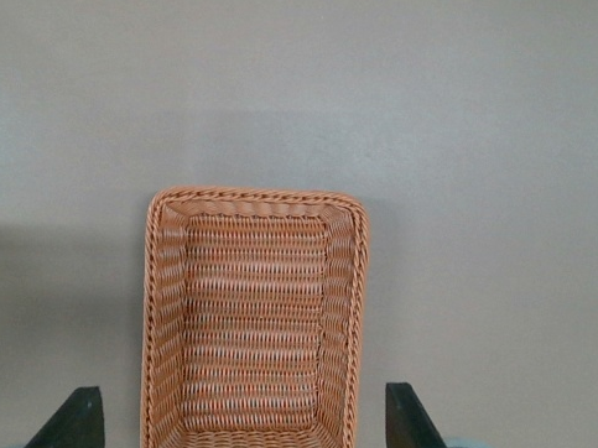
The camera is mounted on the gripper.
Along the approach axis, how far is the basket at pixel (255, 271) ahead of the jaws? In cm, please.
42.3 cm
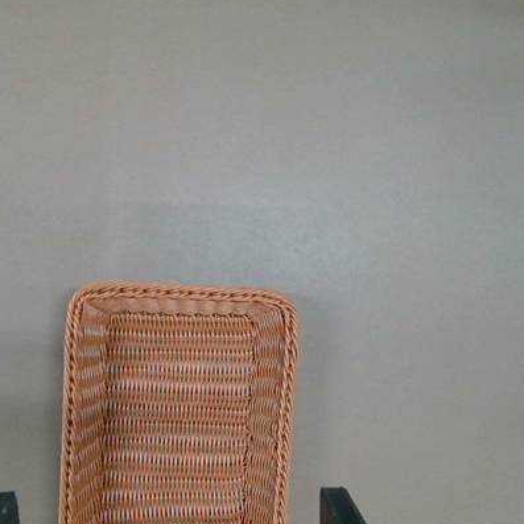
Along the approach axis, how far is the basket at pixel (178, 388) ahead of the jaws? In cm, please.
43.0 cm
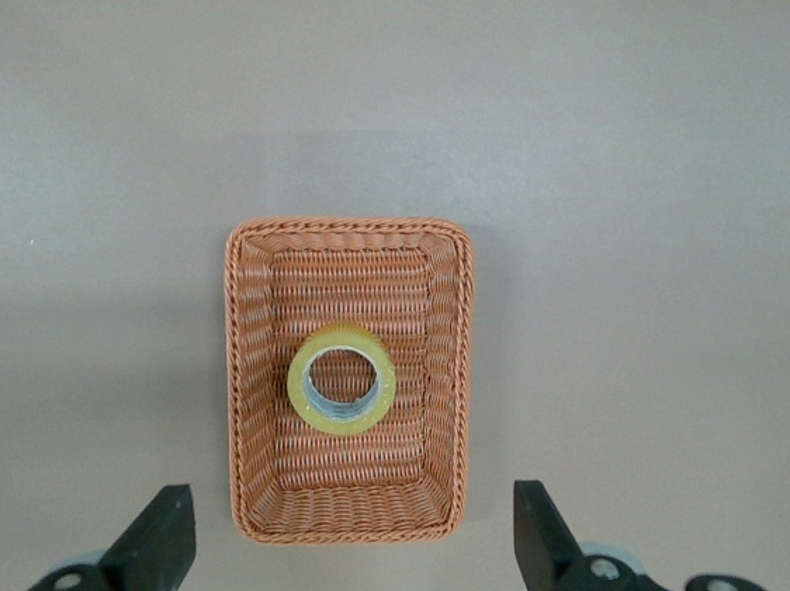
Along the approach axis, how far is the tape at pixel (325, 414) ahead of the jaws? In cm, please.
40.5 cm
